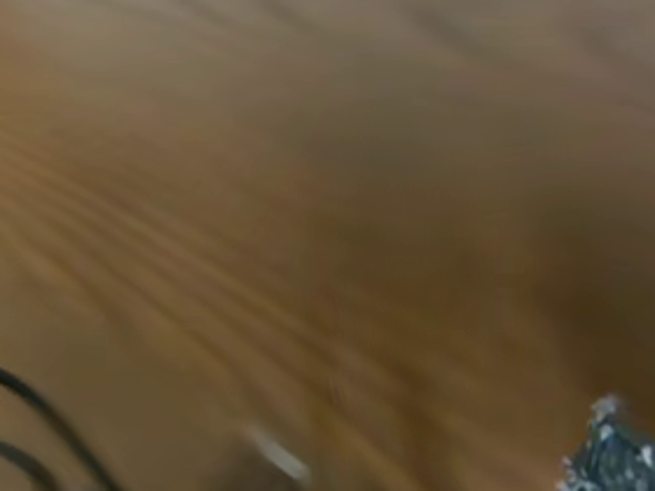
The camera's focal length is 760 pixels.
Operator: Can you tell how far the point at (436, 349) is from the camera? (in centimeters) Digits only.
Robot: 32.1
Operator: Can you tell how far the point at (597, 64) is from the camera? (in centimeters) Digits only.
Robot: 38.3
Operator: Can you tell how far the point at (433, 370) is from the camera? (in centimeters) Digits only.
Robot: 31.6
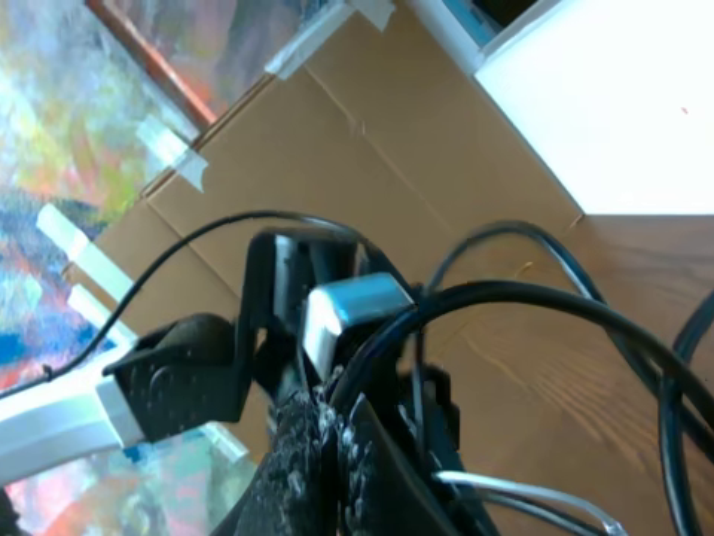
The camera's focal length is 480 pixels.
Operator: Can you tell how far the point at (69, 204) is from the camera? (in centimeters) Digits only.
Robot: 84.9
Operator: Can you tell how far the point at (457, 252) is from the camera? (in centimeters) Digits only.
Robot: 95.2
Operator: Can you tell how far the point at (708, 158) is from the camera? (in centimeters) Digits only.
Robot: 63.2
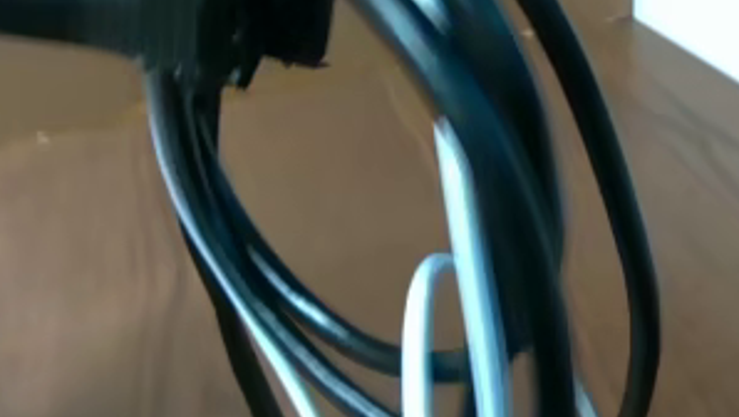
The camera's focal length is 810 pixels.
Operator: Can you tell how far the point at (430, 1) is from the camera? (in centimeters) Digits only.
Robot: 9.1
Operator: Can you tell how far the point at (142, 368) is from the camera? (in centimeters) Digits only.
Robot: 57.7
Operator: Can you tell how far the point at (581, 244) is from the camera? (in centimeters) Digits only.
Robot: 61.6
